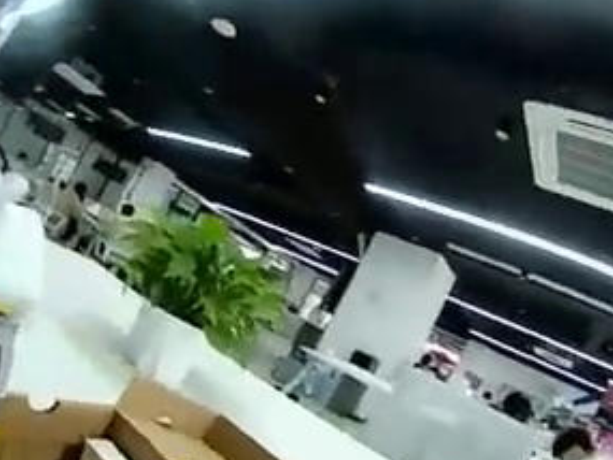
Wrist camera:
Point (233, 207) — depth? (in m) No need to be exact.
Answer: It's roughly 4.88 meters from the lens.
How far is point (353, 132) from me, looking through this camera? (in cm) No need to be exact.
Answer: Depth: 381 centimeters.
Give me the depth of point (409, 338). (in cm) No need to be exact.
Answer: 462 centimeters.
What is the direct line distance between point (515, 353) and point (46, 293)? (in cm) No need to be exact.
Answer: I get 452 centimeters.
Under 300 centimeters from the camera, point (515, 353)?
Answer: no
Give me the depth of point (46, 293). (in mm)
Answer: About 928 millimeters.
